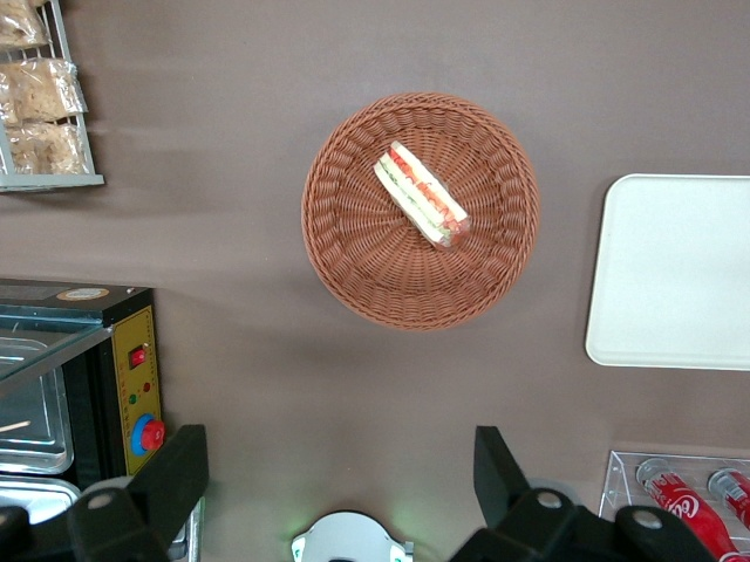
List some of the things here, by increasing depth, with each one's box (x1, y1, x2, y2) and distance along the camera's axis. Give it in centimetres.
1. wrapped sandwich: [374, 142, 471, 249], 52.0 cm
2. bagged bread: [0, 59, 86, 124], 55.8 cm
3. black yellow toaster oven: [0, 279, 165, 489], 56.2 cm
4. gray wire rack: [0, 0, 104, 193], 56.4 cm
5. bagged bread: [6, 123, 89, 174], 57.0 cm
6. metal tray: [0, 337, 74, 474], 60.3 cm
7. metal tray: [0, 477, 81, 525], 61.1 cm
8. brown wicker basket: [302, 92, 539, 330], 61.9 cm
9. white rectangular tray: [586, 174, 750, 370], 62.0 cm
10. red soda bottle: [636, 458, 750, 562], 63.4 cm
11. clear plastic bin: [599, 451, 750, 553], 69.3 cm

